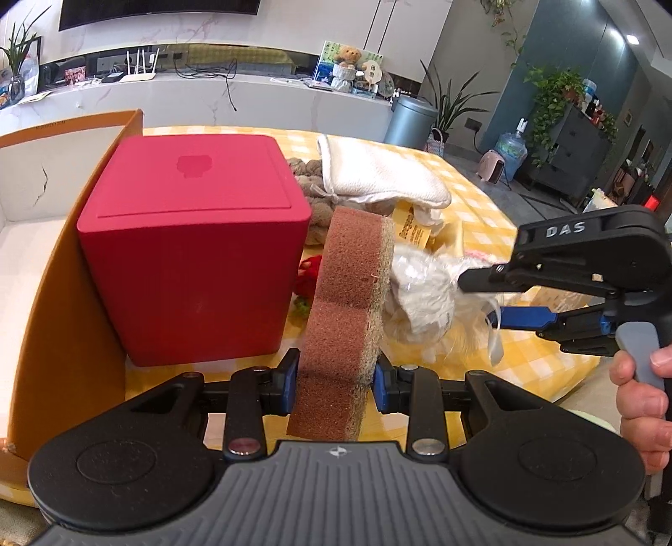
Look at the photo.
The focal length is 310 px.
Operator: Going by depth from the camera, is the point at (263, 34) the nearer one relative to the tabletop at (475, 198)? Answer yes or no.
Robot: No.
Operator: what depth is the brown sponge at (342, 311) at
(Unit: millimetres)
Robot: Approx. 129 millimetres.
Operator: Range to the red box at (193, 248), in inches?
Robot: Approx. 5.2 inches.
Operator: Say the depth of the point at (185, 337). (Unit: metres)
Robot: Approx. 0.176 metres.
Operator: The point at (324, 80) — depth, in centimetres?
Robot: Approx. 160.3 centimetres.
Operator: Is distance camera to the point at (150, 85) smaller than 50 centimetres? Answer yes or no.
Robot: No.
